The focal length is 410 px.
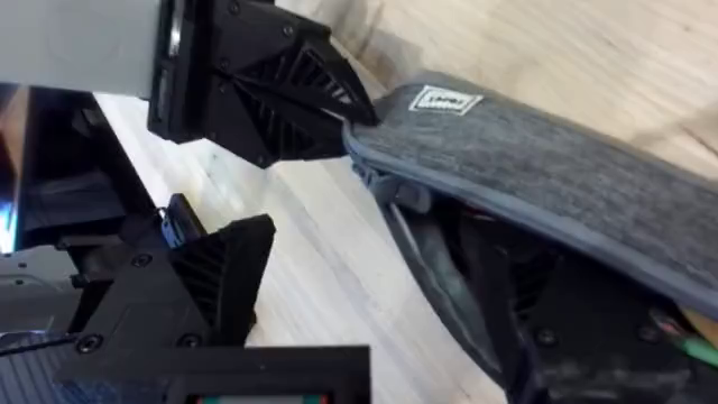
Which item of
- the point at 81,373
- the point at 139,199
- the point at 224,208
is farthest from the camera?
the point at 139,199

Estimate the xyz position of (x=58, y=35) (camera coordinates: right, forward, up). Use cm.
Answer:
(-14.9, 20.1, 7.9)

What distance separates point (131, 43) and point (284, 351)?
0.202m

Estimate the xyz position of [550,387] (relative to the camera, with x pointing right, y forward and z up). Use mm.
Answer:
(43, 95, -44)

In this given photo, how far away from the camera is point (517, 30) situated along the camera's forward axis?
240mm

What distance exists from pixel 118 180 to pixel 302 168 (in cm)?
266.0

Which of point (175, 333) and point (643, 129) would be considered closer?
point (175, 333)

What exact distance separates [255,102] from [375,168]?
0.090m

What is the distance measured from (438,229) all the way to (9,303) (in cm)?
34.4

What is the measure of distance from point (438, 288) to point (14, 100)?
1.577 meters

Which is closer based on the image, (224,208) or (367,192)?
(367,192)

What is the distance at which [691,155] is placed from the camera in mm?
196

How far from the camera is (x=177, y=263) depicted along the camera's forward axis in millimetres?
142

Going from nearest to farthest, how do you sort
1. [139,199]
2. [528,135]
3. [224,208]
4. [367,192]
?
[528,135], [367,192], [224,208], [139,199]

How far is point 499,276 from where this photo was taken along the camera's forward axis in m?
0.138

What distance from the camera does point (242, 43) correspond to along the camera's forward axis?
0.222 m

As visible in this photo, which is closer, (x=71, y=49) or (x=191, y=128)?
(x=71, y=49)

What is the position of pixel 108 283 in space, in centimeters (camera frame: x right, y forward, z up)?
(-23.1, 37.1, -7.9)

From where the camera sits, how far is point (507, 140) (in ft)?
0.601

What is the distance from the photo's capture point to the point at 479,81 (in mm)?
259

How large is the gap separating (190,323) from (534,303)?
0.325ft

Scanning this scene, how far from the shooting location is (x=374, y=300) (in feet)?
1.106

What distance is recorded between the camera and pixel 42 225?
2.156 metres
